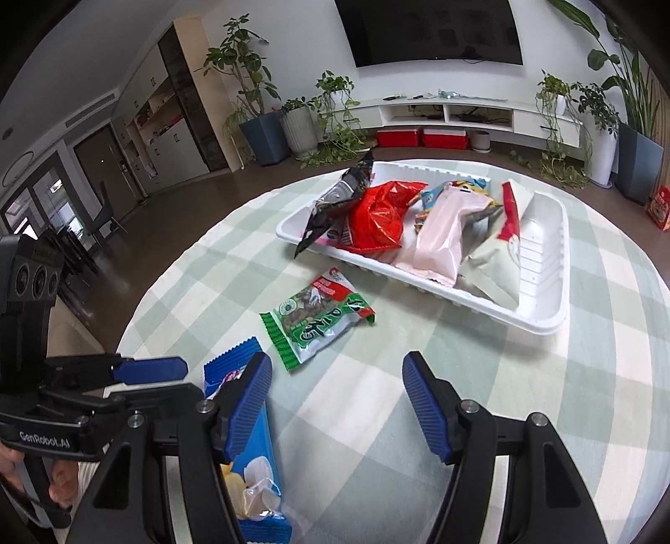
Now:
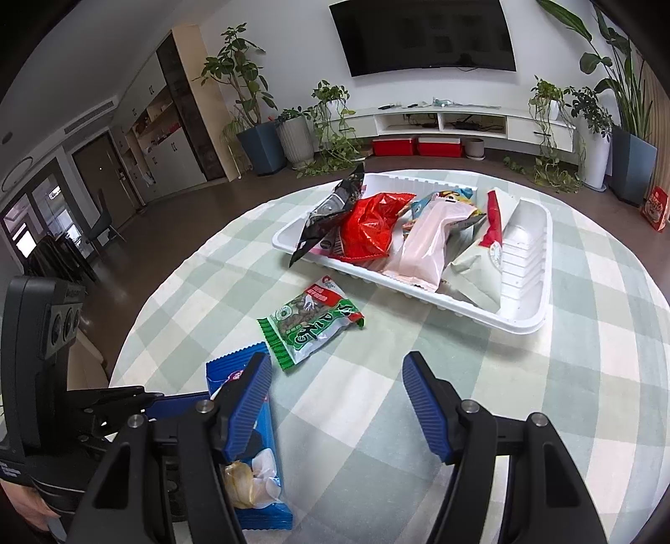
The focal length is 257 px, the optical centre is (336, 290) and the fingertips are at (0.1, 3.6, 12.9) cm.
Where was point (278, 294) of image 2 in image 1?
[282, 287]
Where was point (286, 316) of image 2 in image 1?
[291, 310]
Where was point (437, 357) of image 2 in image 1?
[453, 357]
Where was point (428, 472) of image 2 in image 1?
[441, 480]
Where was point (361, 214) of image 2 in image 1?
[370, 203]
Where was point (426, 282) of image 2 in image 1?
[443, 276]
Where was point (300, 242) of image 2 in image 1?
[306, 231]
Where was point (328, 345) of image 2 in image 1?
[336, 343]
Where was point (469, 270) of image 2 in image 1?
[487, 264]
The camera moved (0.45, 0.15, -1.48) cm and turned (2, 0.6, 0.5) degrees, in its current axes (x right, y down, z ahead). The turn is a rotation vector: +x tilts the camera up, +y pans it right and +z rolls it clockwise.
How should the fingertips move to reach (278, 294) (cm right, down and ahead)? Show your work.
Match in image 1: (282, 287)
Lens distortion: small
Without the rotation = (282, 287) rotated by (-2, -0.6, -0.5) degrees = (279, 296)
Shift in y = 296 - 294 = 2 px, too small to triangulate
Depth by eye ≈ 25.8 cm
Right of the camera = (x - centre x) × depth / focal length = (278 - 336) × 25.8 / 257 = -5.8 cm
Down from the camera = (y - centre y) × depth / focal length = (294 - 290) × 25.8 / 257 = 0.4 cm
From the fingertips = (right, down, depth) - fingertips = (-5.8, 0.4, 25.8) - (0.1, 3.6, 12.9) = (-5.9, -3.2, 12.9) cm
Between the fingers? no
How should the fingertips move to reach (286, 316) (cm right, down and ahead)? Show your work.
Match in image 1: (291, 310)
Lens distortion: small
Without the rotation = (291, 310) rotated by (-2, -0.6, -0.5) degrees = (288, 320)
Shift in y = 320 - 316 = 4 px, too small to triangulate
Depth by eye ≈ 22.6 cm
Right of the camera = (x - centre x) × depth / focal length = (286 - 336) × 22.6 / 257 = -4.4 cm
Down from the camera = (y - centre y) × depth / focal length = (316 - 290) × 22.6 / 257 = 2.3 cm
From the fingertips = (right, down, depth) - fingertips = (-4.4, 2.3, 22.6) - (0.1, 3.6, 12.9) = (-4.5, -1.3, 9.7) cm
Between the fingers? no
